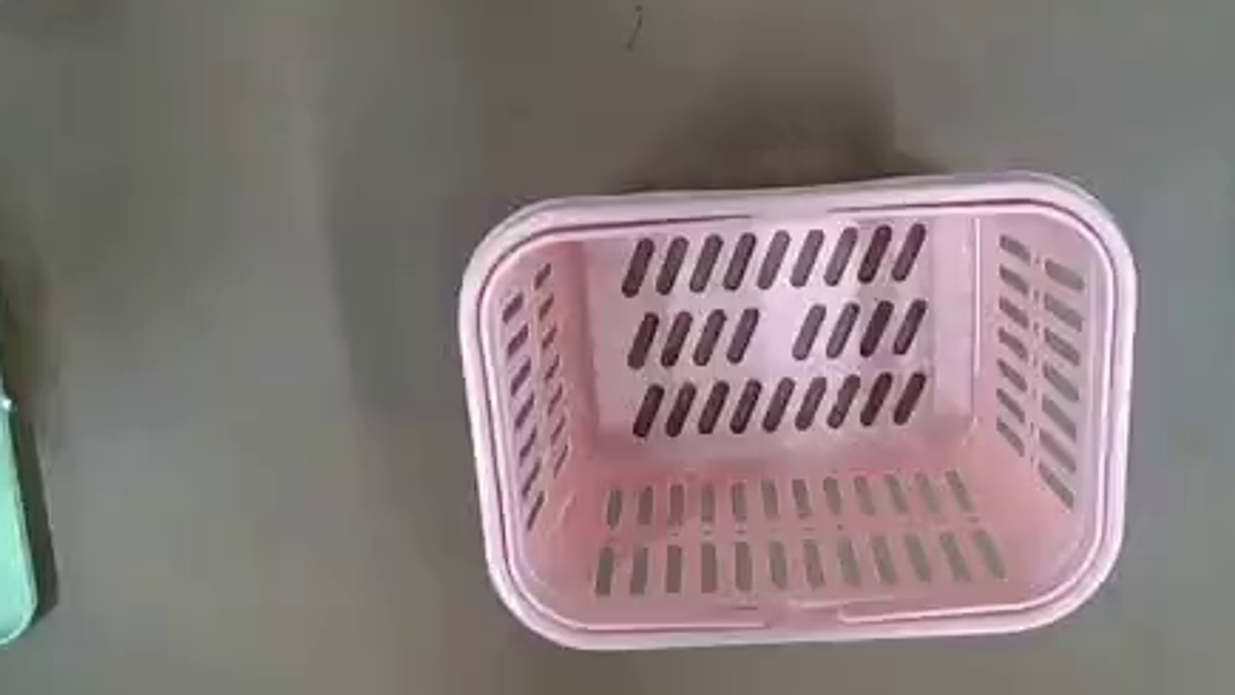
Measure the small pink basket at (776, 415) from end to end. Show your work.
Real size: about 27.3 cm
Edges: (474, 430), (1129, 397)
Size in pixels = sqrt((1129 - 474)^2 + (430 - 397)^2) = 656 px
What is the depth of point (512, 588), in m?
0.481
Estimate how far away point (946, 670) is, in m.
0.653
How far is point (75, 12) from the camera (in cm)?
56.9
